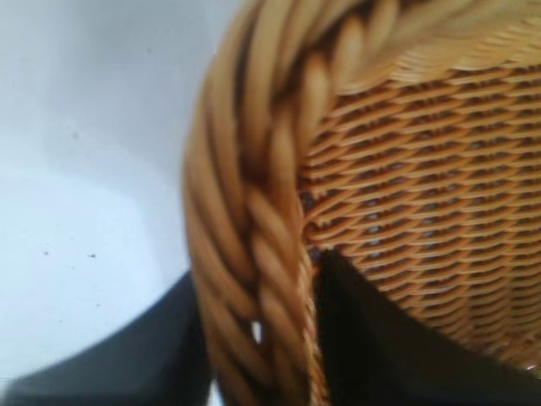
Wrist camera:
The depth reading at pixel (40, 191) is 5.3 in.
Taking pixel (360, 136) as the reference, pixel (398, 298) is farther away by 0.9 in.
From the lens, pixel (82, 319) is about 5.9 in away.
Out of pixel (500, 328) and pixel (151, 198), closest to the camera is pixel (151, 198).
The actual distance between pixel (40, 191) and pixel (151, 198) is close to 1.3 in.
